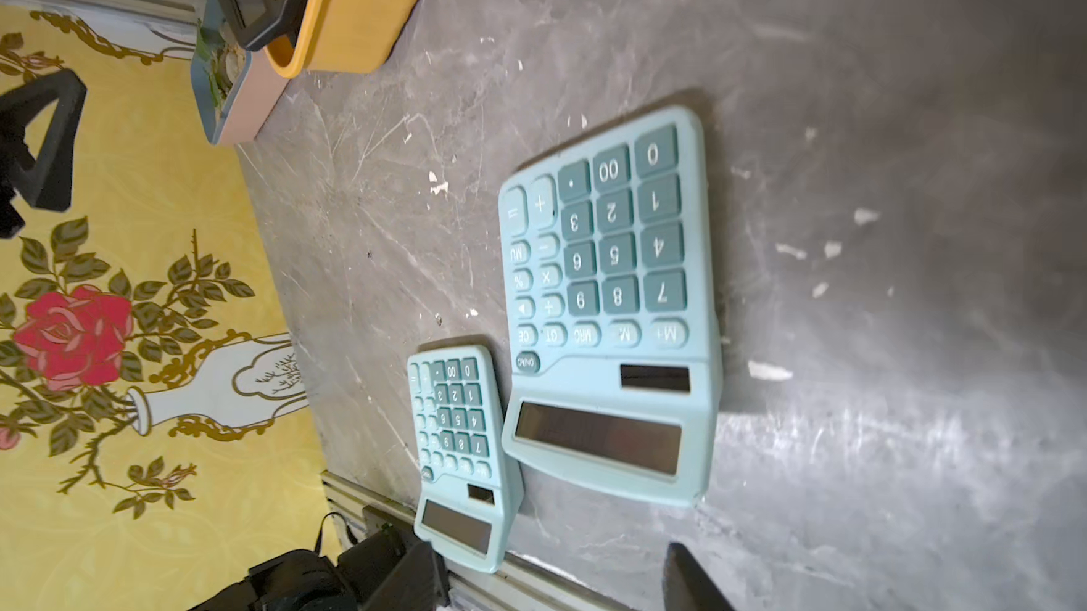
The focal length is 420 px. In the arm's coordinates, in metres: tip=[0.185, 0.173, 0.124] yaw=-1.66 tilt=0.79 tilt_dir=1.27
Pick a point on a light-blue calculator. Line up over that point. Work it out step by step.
Light-blue calculator: pixel (605, 226)
Where the gripper would land: (718, 412)
Offset right in the image ≈ -0.062 m
Offset up in the image ≈ 0.061 m
Image right, in the arm's axes = (cos(yaw), sin(yaw)) = (cos(-1.66), sin(-1.66)) = (-0.089, -0.996)
Image up, in the arm's axes = (-sin(yaw), cos(yaw)) = (0.996, -0.089)
Move = offset right * image right + offset up * image up = -0.062 * (-0.089, -0.996) + 0.061 * (0.996, -0.089) = (0.066, 0.056) m
New position = tip + move = (0.185, 0.173) + (0.066, 0.056) = (0.251, 0.229) m
Distance to move = sqrt(0.066^2 + 0.056^2) = 0.087 m
Already lined up (within 0.02 m)? 0.087 >= 0.02, so no
